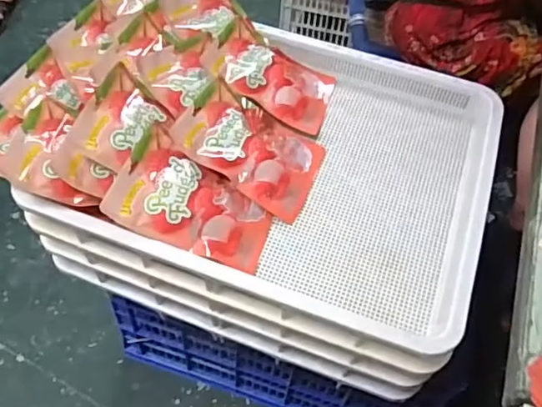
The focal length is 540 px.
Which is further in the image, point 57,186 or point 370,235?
point 370,235

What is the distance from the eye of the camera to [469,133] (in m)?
0.882

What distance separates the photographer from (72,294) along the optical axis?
137.2cm

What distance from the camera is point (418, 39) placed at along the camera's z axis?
43.54 inches

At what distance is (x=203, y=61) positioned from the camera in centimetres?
84.1

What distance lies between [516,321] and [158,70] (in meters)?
0.607

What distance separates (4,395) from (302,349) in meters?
0.814

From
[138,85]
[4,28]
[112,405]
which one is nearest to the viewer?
[138,85]

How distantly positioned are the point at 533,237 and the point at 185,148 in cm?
50.4

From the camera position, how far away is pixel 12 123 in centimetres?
76.4

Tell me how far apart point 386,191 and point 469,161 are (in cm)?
14.1

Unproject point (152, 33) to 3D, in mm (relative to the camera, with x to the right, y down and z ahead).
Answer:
(-188, -268, 851)

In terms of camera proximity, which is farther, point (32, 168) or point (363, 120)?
point (363, 120)

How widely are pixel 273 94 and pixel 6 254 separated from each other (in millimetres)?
948

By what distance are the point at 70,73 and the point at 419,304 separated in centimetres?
59.1

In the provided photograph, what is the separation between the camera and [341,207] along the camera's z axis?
803 mm

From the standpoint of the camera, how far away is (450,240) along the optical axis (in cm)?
76.1

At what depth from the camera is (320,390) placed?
107.9 cm

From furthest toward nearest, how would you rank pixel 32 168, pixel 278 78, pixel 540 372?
pixel 278 78 → pixel 32 168 → pixel 540 372

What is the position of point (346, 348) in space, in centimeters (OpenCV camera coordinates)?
(9.8, 18.8, 69.9)

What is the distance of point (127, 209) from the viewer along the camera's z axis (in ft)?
2.297

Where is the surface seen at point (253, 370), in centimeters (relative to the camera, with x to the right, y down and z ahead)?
(-3.7, 34.1, 109.7)

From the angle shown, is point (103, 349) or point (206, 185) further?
point (103, 349)
